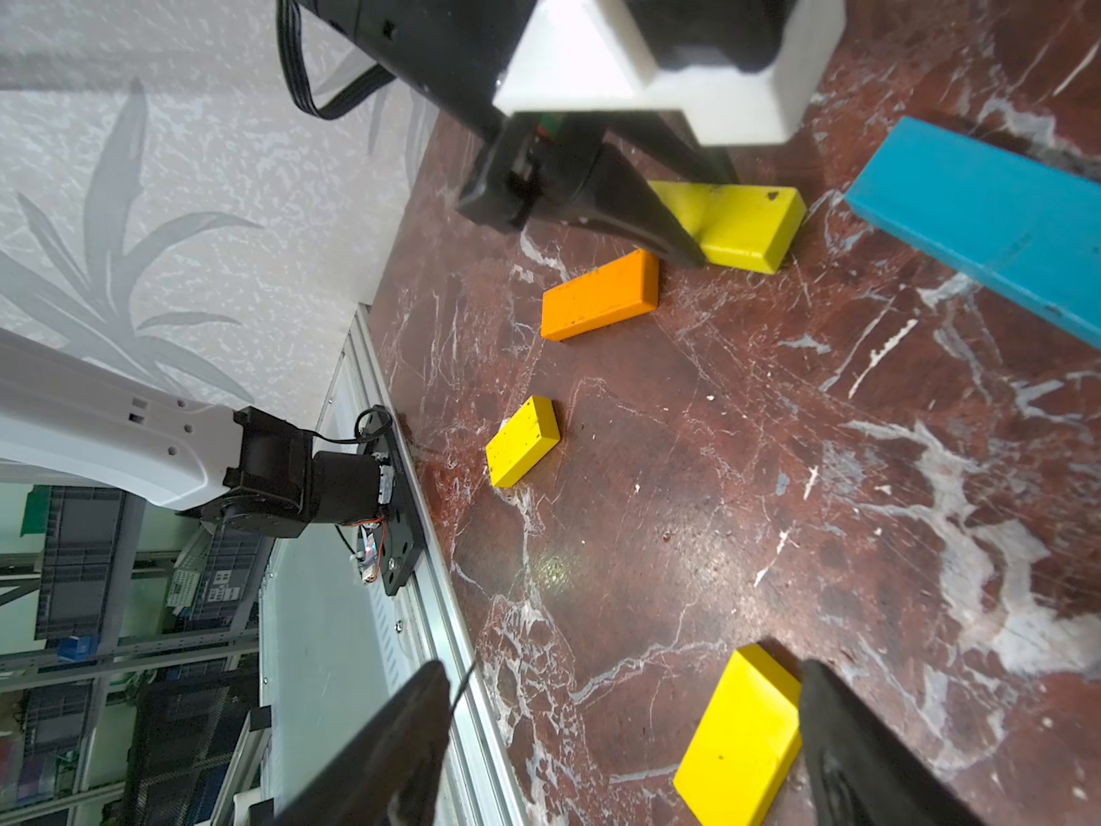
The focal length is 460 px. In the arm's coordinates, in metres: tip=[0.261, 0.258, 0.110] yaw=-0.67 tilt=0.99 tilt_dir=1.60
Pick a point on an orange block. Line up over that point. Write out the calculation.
Orange block: at (614, 294)
Going straight down, the gripper lands at: (825, 620)
Offset right in the picture ≈ -0.092 m
Offset up in the picture ≈ 0.147 m
Picture right, in the arm's axes = (cos(yaw), sin(yaw)) = (cos(-0.67), sin(-0.67)) = (0.784, -0.621)
Picture up, in the arm's axes = (-sin(yaw), cos(yaw)) = (0.621, 0.784)
Move = offset right × picture right + offset up × picture up = -0.092 × (0.784, -0.621) + 0.147 × (0.621, 0.784) = (0.019, 0.172) m
Target = tip + move = (0.261, 0.258) + (0.019, 0.172) = (0.280, 0.430) m
Distance to move = √(0.019² + 0.172²) = 0.173 m
Lined up to begin with (within 0.02 m)? 0.173 ≥ 0.02, so no
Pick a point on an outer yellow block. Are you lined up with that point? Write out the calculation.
Outer yellow block: at (527, 437)
Going straight down, the gripper lands at: (825, 620)
Offset right in the picture ≈ -0.168 m
Offset up in the picture ≈ 0.082 m
Picture right, in the arm's axes = (cos(yaw), sin(yaw)) = (cos(-0.67), sin(-0.67)) = (0.784, -0.621)
Picture up, in the arm's axes = (-sin(yaw), cos(yaw)) = (0.621, 0.784)
Move = offset right × picture right + offset up × picture up = -0.168 × (0.784, -0.621) + 0.082 × (0.621, 0.784) = (-0.081, 0.169) m
Target = tip + move = (0.261, 0.258) + (-0.081, 0.169) = (0.180, 0.427) m
Distance to move = √((-0.081)² + 0.169²) = 0.187 m
Lined up (within 0.02 m)? 0.187 ≥ 0.02, so no
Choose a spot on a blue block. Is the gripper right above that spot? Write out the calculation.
Blue block: at (1086, 253)
Going straight down, the gripper lands at: (825, 620)
Offset right in the picture ≈ 0.084 m
Offset up in the picture ≈ 0.094 m
Picture right, in the arm's axes = (cos(yaw), sin(yaw)) = (cos(-0.67), sin(-0.67)) = (0.784, -0.621)
Picture up, in the arm's axes = (-sin(yaw), cos(yaw)) = (0.621, 0.784)
Move = offset right × picture right + offset up × picture up = 0.084 × (0.784, -0.621) + 0.094 × (0.621, 0.784) = (0.124, 0.022) m
Target = tip + move = (0.261, 0.258) + (0.124, 0.022) = (0.385, 0.280) m
Distance to move = √(0.124² + 0.022²) = 0.126 m
Lined up (within 0.02 m)? 0.126 ≥ 0.02, so no
